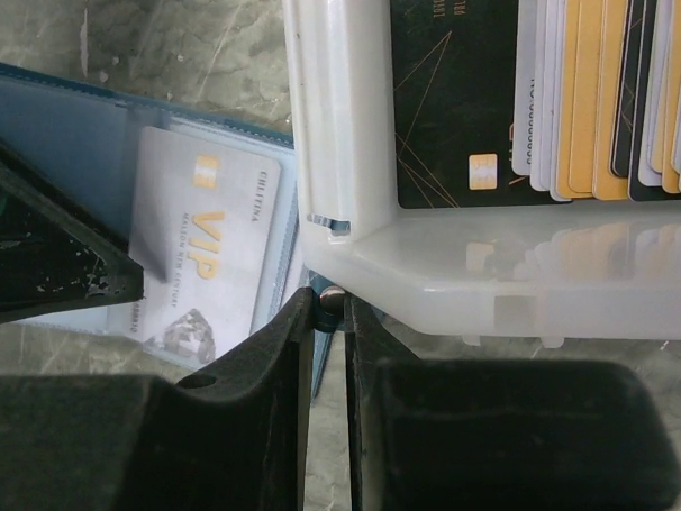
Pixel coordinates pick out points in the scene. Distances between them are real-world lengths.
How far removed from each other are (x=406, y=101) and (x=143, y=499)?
131 mm

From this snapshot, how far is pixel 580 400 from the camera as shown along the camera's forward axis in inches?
1.25

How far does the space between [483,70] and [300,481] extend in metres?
0.124

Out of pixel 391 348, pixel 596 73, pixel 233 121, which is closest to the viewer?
pixel 391 348

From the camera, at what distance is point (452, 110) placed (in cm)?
13.7

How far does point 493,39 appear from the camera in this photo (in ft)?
0.423

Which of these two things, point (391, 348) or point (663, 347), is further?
point (663, 347)

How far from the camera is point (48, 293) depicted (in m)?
0.142

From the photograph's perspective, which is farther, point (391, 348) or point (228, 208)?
point (228, 208)

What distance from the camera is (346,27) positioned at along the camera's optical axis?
106mm

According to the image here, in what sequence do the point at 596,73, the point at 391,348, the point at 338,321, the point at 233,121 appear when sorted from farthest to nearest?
the point at 233,121
the point at 338,321
the point at 596,73
the point at 391,348

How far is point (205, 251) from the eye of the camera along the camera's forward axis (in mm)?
163

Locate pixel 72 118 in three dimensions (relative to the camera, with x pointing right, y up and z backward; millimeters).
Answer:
(-97, 50, -159)

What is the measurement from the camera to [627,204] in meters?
0.129

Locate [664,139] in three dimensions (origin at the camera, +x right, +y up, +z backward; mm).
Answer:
(85, 30, -112)

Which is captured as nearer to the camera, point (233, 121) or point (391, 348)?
point (391, 348)

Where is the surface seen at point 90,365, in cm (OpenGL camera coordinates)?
(-12.0, -5.3, -21.3)

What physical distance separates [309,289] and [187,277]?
51 mm

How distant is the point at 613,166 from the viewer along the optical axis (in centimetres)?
11.8

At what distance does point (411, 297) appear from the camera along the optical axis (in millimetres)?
84

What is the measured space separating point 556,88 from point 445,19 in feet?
0.131

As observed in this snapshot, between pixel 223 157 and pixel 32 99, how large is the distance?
0.241 feet

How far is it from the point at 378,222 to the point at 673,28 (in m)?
0.088
